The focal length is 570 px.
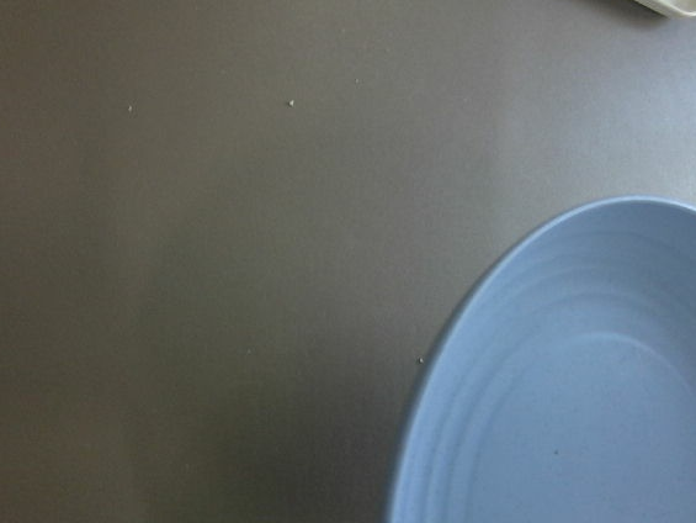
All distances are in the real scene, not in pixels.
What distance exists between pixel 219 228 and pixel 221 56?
0.232 feet

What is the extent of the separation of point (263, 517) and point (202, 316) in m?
0.083

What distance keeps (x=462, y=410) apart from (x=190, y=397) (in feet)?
0.337

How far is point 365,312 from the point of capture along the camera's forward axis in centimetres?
25.3

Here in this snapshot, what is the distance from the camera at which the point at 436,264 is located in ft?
0.891

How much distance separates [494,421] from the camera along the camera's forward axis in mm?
186

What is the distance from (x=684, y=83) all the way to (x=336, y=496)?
328 millimetres

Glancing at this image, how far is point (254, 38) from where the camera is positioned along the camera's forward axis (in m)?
0.239

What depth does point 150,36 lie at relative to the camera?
8.68 inches

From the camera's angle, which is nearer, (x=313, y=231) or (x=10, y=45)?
(x=10, y=45)

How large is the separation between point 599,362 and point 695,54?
10.77 inches

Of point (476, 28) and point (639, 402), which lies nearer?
point (639, 402)

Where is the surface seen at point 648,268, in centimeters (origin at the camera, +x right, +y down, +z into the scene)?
(10.5, 0.2, 20.2)

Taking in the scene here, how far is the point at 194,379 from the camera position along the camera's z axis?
0.217 metres

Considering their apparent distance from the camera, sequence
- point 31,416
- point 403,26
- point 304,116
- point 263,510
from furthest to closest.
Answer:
point 403,26, point 304,116, point 263,510, point 31,416

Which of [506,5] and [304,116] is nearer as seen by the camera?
[304,116]

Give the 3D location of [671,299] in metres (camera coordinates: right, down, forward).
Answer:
(0.117, 0.014, 0.209)

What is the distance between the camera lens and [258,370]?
229mm

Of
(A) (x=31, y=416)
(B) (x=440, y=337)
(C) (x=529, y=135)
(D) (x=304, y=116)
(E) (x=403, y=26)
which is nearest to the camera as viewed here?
(B) (x=440, y=337)

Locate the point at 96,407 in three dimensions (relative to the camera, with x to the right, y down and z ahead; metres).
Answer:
(-0.090, 0.052, 0.201)

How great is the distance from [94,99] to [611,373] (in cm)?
21.3

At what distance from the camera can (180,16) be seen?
226 millimetres

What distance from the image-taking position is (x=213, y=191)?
0.227 meters
